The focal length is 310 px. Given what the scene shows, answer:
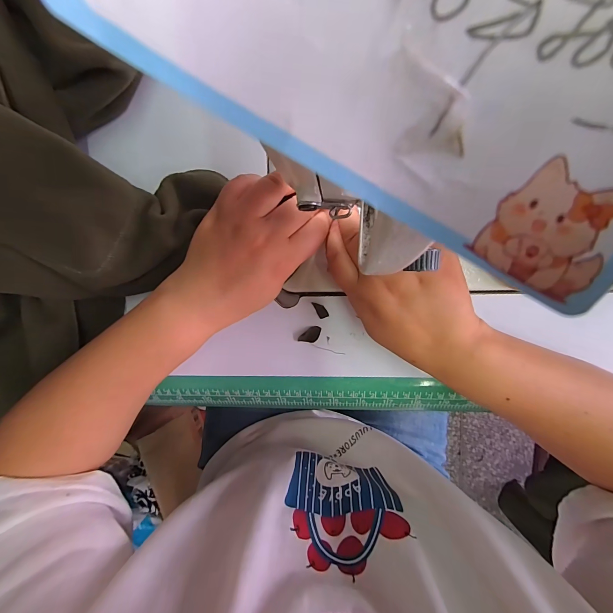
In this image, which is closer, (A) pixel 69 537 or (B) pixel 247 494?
(A) pixel 69 537

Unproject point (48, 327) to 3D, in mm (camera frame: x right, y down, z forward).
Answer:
(-227, 19, 275)

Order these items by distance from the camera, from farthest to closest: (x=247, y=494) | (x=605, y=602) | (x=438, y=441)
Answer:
(x=438, y=441) > (x=247, y=494) > (x=605, y=602)

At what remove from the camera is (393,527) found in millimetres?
250

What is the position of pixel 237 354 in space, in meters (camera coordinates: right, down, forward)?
(-0.063, 0.044, 0.284)

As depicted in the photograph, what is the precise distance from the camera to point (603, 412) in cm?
20.4

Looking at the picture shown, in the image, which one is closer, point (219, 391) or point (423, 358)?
point (423, 358)

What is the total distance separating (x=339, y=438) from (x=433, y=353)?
23.3 cm

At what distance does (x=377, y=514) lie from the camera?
10.33 inches

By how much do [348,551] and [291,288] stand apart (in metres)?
0.22

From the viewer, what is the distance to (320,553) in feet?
0.80

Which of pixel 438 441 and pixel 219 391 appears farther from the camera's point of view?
pixel 438 441

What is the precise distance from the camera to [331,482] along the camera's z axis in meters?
0.30

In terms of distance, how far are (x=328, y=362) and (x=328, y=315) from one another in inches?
1.70

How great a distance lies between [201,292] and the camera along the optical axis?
0.710 feet

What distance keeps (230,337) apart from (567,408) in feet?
0.85

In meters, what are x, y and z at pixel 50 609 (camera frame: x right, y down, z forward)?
(-0.143, 0.170, 0.174)

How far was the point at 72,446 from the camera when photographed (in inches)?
8.79

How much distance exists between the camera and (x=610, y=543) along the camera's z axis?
0.667 feet

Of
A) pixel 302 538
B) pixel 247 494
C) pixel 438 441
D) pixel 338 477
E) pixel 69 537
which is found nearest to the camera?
pixel 69 537

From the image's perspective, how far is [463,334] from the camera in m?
0.21

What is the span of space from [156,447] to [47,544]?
660mm

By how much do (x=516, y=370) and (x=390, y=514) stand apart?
0.514 feet
